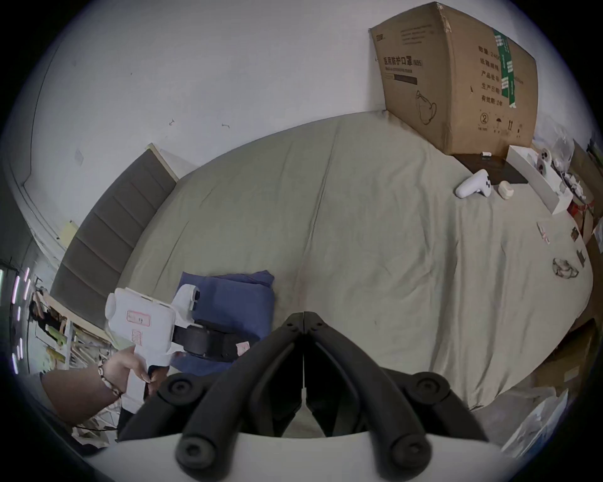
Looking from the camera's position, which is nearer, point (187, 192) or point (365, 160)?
point (365, 160)

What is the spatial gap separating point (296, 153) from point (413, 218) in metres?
0.483

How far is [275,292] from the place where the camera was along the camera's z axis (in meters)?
0.299

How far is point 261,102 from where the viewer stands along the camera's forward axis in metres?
0.776

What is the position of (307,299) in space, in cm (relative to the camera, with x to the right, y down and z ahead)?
(1.0, 9.3, 27.5)

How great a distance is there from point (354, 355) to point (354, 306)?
0.198 m

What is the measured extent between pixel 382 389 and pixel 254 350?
5.5 cm

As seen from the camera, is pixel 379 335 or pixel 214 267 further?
pixel 214 267

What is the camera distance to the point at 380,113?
0.716 metres

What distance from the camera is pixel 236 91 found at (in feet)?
2.329

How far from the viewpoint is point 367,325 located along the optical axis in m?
0.222

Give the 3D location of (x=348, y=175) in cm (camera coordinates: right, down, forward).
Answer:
(12.4, -17.1, 43.5)

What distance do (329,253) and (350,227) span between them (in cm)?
6.8

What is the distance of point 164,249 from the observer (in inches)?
20.95

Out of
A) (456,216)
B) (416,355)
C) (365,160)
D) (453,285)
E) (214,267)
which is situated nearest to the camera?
(416,355)

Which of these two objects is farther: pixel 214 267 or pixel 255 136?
pixel 255 136

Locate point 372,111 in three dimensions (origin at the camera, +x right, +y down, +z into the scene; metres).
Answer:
(0.391, -0.709, 0.755)

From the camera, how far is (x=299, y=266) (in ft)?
1.039

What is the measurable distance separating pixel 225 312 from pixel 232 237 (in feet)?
0.680

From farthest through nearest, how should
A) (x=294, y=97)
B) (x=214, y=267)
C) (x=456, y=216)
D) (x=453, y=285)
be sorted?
1. (x=294, y=97)
2. (x=214, y=267)
3. (x=456, y=216)
4. (x=453, y=285)

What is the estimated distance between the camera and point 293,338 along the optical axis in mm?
80

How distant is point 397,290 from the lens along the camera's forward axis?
23.7 cm

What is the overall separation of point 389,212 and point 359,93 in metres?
0.849
